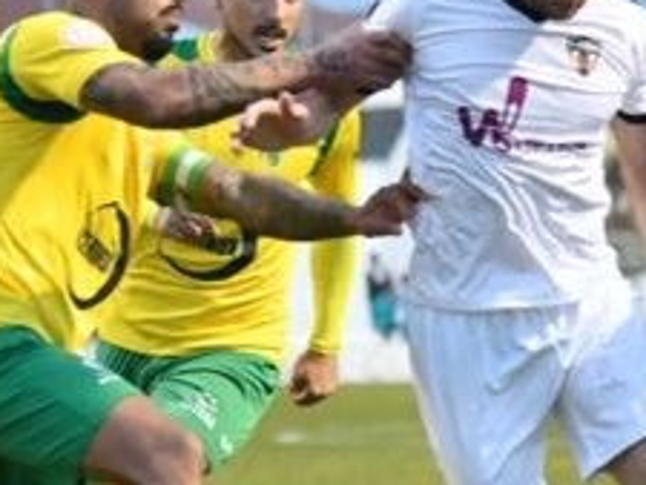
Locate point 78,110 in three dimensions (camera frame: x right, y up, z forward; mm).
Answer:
(-587, 317, 9145)

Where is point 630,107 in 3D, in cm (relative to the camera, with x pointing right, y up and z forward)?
(80, 35, 985)

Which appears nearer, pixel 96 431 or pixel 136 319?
pixel 96 431

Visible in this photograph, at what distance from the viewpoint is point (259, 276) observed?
38.0ft

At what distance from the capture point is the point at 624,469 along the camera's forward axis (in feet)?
30.8

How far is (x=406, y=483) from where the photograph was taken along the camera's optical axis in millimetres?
25258

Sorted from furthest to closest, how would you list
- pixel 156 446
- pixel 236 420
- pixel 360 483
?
pixel 360 483, pixel 236 420, pixel 156 446

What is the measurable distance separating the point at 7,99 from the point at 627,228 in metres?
42.9

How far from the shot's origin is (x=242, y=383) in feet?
36.7

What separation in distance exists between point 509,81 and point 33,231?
4.19 feet

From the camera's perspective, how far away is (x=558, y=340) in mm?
9576

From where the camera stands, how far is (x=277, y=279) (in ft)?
38.3

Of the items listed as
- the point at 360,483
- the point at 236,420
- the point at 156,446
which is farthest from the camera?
the point at 360,483

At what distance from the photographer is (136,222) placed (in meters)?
9.65

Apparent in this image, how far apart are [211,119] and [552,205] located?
117 cm

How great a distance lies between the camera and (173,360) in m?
11.3

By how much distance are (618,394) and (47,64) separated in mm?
1658

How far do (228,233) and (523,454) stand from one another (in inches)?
79.8

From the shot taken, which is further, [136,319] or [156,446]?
[136,319]

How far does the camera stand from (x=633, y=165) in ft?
32.8

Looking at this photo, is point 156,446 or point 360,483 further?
point 360,483

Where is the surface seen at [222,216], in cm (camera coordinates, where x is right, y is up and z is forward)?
(-25, 6, 948)

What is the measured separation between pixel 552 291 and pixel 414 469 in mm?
17476
